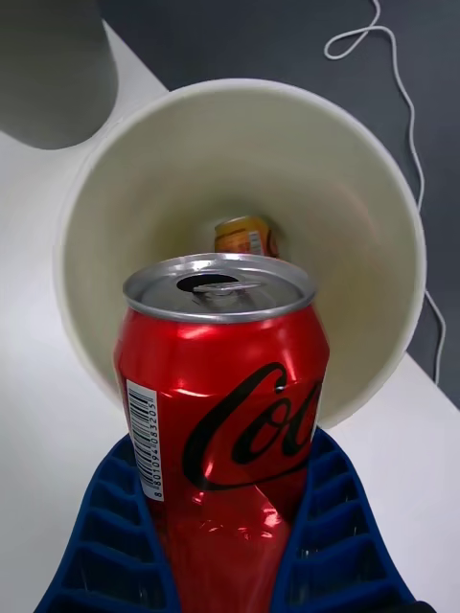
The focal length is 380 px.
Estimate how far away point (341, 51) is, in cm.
116.3
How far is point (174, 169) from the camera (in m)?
0.27
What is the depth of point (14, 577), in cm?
43.7
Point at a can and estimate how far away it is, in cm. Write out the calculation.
Position in the image: (248, 233)
Opposite edges: (216, 232), (274, 237)
Span in the image = sqrt((274 - 216)**2 + (237 - 232)**2) = 58 px
Real span ~ 5.9 cm
Distance = focal length * real span / span in the image = 380 * 5.9 / 58 = 38.7 cm
